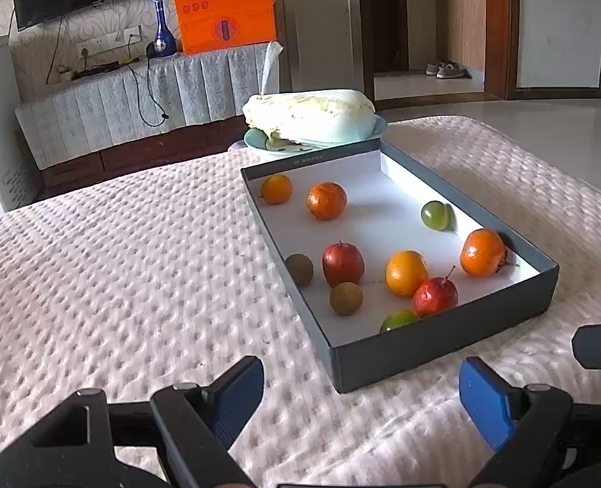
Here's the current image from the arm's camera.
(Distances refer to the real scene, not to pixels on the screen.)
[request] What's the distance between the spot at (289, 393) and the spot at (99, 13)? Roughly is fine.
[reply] approx. 2270 millimetres
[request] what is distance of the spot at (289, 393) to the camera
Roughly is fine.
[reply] approx. 267 millimetres
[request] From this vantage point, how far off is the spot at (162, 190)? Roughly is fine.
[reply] approx. 579 millimetres
